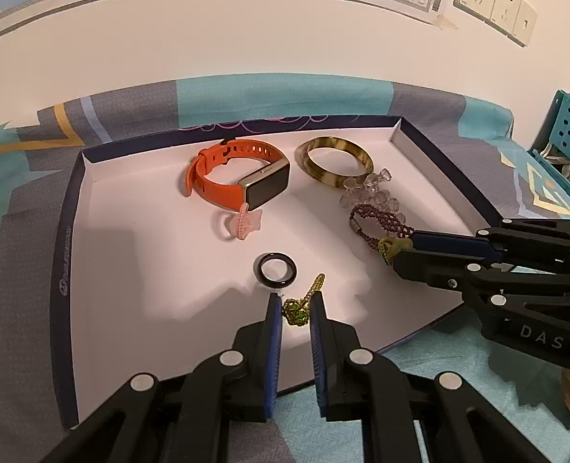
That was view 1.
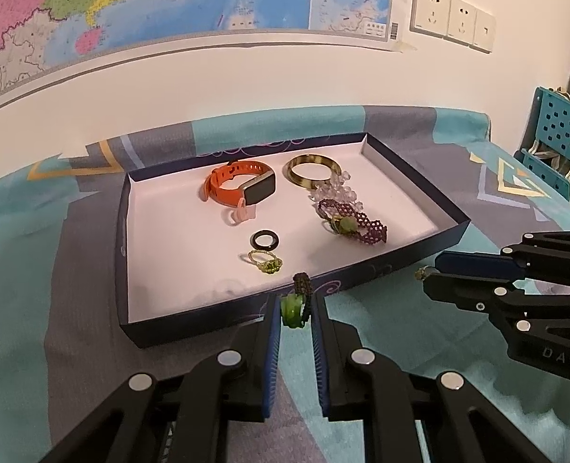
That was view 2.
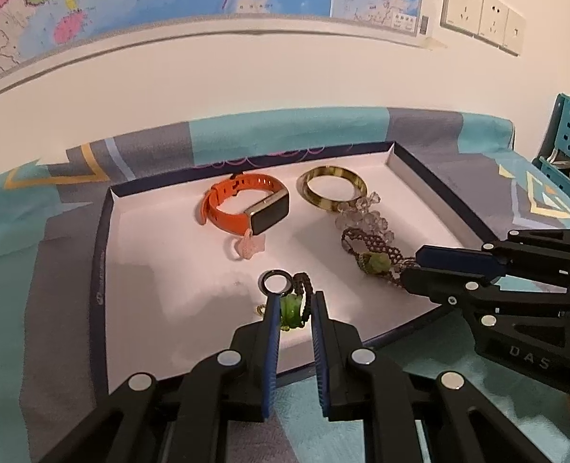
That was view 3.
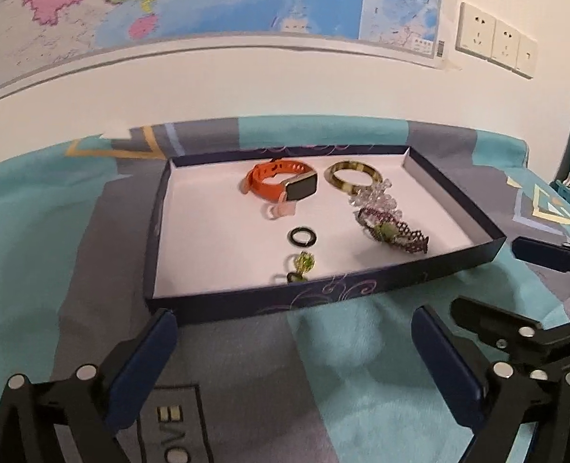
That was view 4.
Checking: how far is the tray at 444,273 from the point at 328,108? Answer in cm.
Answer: 27 cm.
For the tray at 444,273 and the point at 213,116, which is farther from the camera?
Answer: The point at 213,116.
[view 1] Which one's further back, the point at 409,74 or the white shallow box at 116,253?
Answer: The point at 409,74.
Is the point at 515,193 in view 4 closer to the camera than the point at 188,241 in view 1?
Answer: No.
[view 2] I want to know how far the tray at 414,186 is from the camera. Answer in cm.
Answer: 30 cm.
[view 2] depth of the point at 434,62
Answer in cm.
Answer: 41 cm.
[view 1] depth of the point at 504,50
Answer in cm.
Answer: 33 cm.
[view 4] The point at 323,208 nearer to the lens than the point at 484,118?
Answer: Yes.
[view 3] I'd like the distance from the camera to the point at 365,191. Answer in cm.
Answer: 26 cm.
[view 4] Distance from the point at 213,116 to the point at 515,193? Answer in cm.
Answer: 46 cm.
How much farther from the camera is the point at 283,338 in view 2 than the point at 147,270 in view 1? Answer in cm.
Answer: 3 cm.
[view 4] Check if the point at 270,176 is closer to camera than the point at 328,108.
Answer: Yes.
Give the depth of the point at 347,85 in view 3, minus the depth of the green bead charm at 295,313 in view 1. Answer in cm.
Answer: 20 cm.
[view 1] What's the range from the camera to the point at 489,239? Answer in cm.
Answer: 14 cm.
